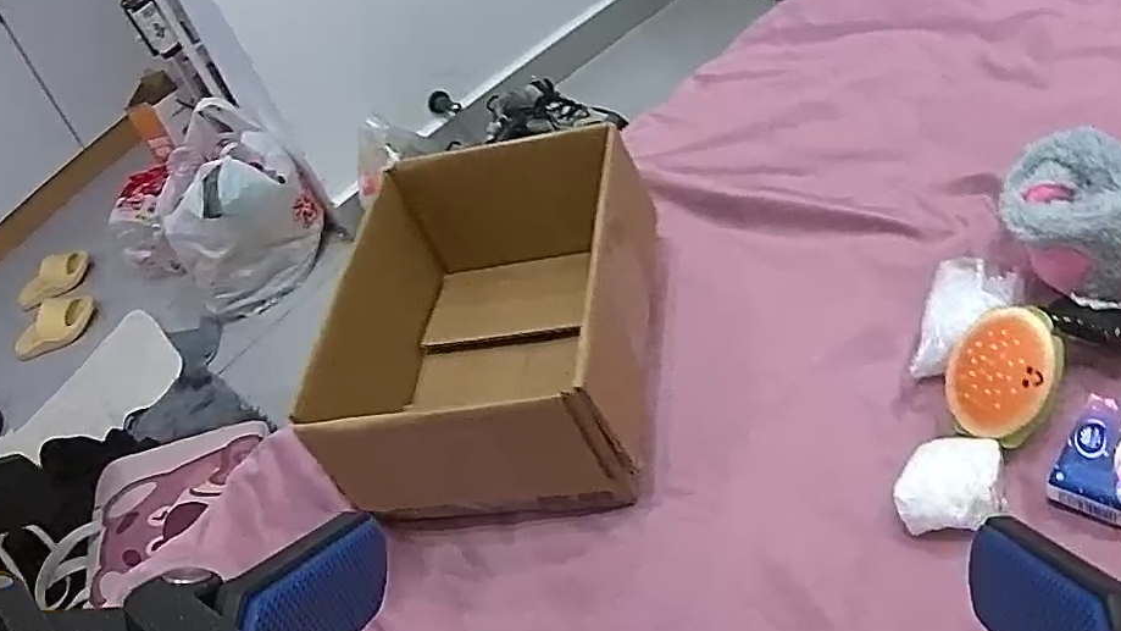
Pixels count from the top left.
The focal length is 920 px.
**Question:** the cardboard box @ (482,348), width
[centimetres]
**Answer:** Probably around 18.0 centimetres.

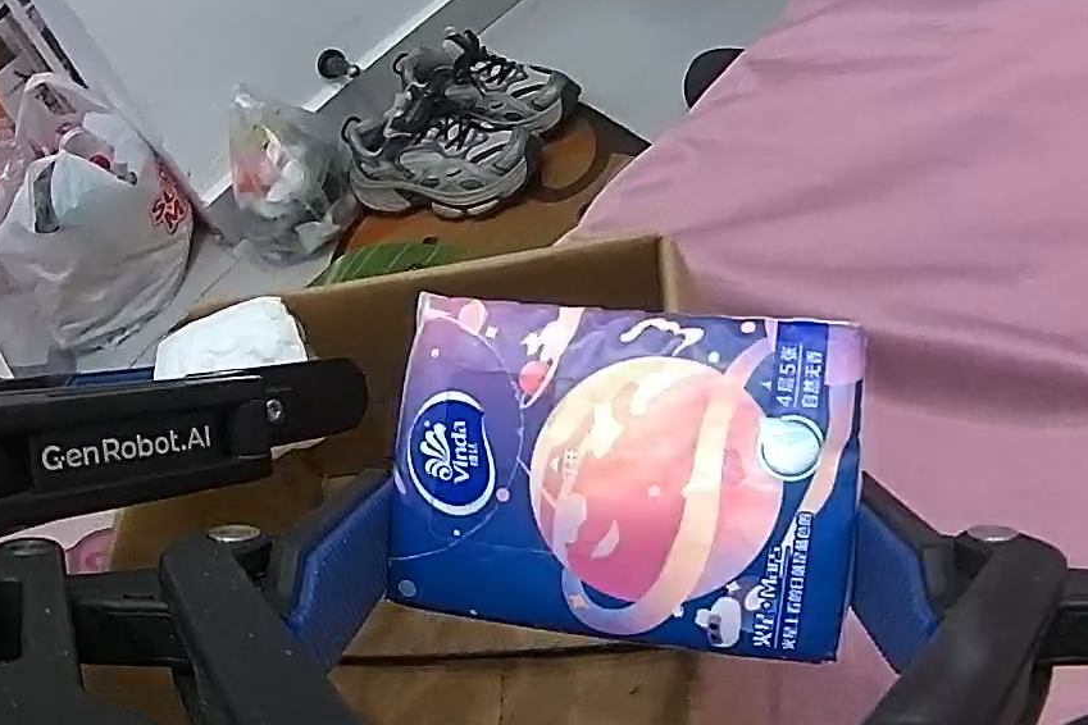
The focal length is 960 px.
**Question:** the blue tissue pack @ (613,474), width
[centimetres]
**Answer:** Probably around 4.5 centimetres.

